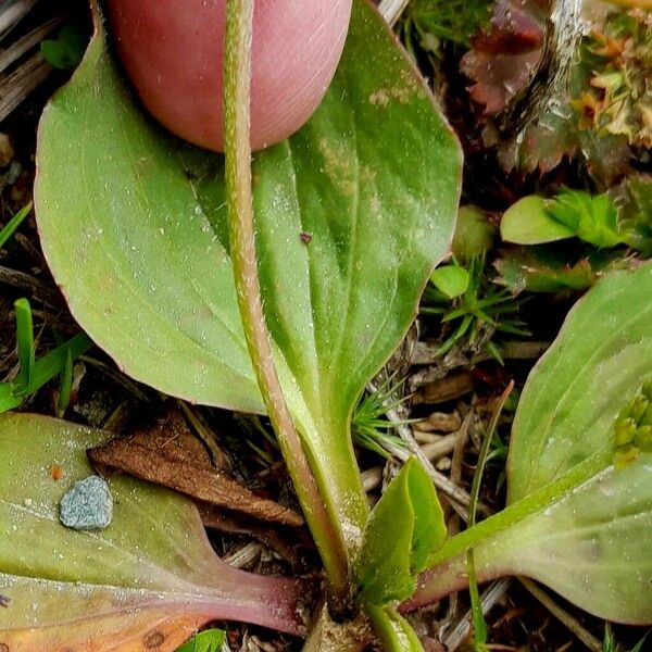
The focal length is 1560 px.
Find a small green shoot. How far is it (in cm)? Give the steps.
Position in the image: (473, 515)
Endpoints: (475, 648), (512, 380)
Size in the image = sqrt((512 - 475)**2 + (648 - 380)**2) = 271 px
True size ~ 2.0 cm
Depth = focal length * true size / size in the image = 1560 * 2.0 / 271 = 11.5 cm
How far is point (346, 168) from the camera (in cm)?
12.2
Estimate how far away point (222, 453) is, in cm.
12.3
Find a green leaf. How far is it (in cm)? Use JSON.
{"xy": [404, 539], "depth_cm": 10.7}
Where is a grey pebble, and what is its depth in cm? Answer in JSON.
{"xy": [87, 504], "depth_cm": 11.6}
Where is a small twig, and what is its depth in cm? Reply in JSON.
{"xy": [562, 615], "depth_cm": 12.4}
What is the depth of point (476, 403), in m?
0.129
